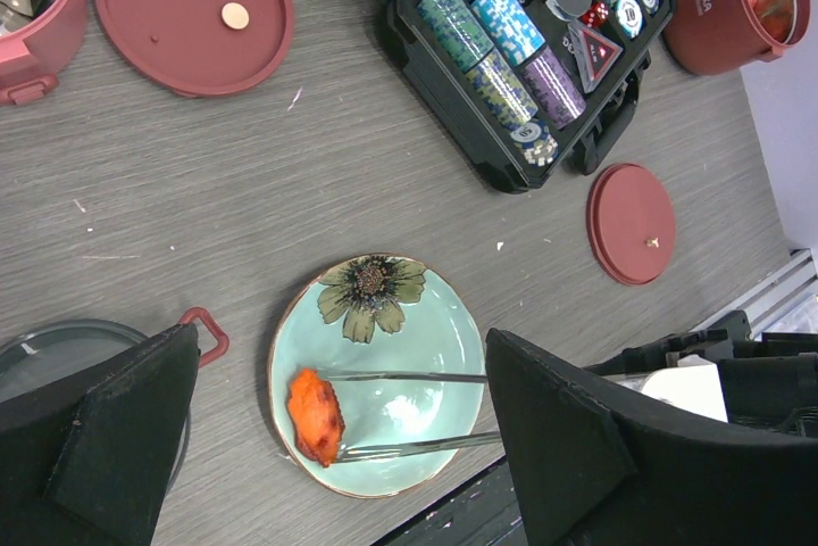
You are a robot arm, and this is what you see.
1. A hand reaching in from which edge of the photo is more likely to knock the red inner lid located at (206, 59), right or left?
left
2. Which border of the frame, left or right, lies nearest the red inner lid?
left
